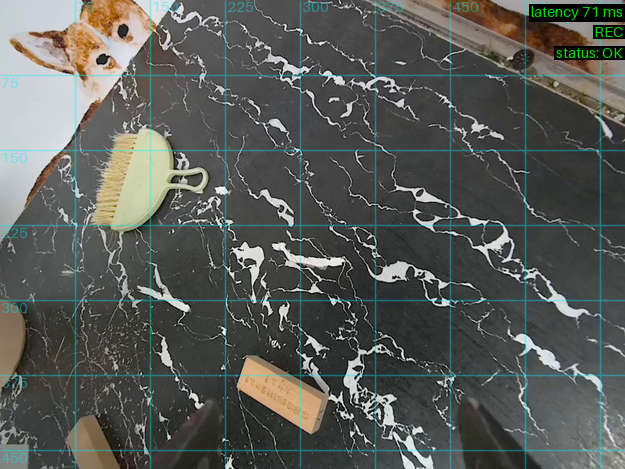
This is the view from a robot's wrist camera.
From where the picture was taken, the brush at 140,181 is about four hundred eight millimetres away.
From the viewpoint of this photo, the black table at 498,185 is two hundred thirty-eight millimetres away.
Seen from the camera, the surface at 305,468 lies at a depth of two hundred sixty-one millimetres.
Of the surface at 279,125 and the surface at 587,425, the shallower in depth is the surface at 587,425.
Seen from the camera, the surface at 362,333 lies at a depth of two hundred sixty-two millimetres.
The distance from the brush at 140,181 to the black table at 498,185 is three hundred eighty-two millimetres.
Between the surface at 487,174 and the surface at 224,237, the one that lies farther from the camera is the surface at 224,237.
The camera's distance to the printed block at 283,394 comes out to two hundred sixty-six millimetres.
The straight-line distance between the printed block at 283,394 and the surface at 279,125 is two hundred thirty-six millimetres.
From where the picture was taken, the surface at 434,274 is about two hundred forty-seven millimetres away.
